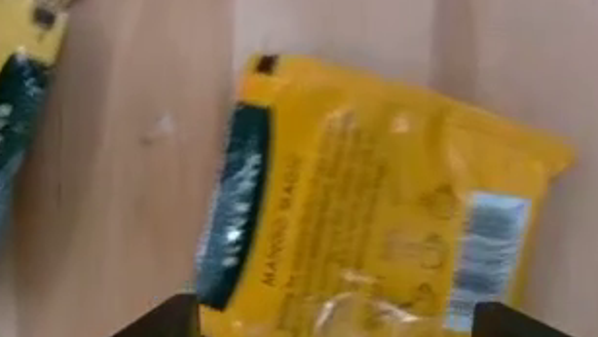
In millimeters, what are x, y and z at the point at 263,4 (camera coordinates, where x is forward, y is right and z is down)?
(133, -7, -34)

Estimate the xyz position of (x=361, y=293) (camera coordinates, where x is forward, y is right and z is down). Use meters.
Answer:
(0.133, 0.013, 0.027)

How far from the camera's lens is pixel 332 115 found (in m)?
0.131

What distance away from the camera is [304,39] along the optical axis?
0.444 ft

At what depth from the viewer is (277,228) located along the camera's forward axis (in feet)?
0.425

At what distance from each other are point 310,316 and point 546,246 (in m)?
0.060

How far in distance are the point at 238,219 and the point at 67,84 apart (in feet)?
0.141

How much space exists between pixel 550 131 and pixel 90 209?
0.104 metres

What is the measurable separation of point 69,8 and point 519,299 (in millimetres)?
113

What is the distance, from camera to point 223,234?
0.426 feet

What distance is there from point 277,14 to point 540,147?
0.211 feet

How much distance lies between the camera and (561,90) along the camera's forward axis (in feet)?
0.488

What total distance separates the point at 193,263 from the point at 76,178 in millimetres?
29

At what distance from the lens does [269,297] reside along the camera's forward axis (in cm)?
13.0

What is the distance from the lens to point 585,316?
15.3cm

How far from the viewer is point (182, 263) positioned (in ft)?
0.431

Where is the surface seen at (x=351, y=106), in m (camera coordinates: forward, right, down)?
(0.132, 0.011, -0.013)

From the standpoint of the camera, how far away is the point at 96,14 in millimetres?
126
